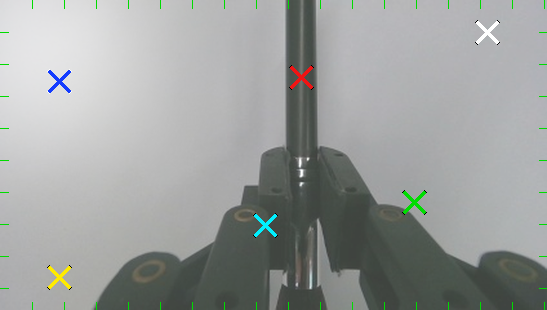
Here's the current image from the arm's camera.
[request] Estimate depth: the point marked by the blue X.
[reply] 145 millimetres
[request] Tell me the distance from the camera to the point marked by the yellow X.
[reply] 133 millimetres
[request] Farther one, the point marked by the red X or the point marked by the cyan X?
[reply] the point marked by the red X
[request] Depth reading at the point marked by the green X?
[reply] 129 millimetres
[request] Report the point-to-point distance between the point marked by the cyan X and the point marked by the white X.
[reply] 149 millimetres
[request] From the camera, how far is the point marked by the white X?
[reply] 137 millimetres
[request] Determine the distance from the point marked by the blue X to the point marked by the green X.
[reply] 187 millimetres
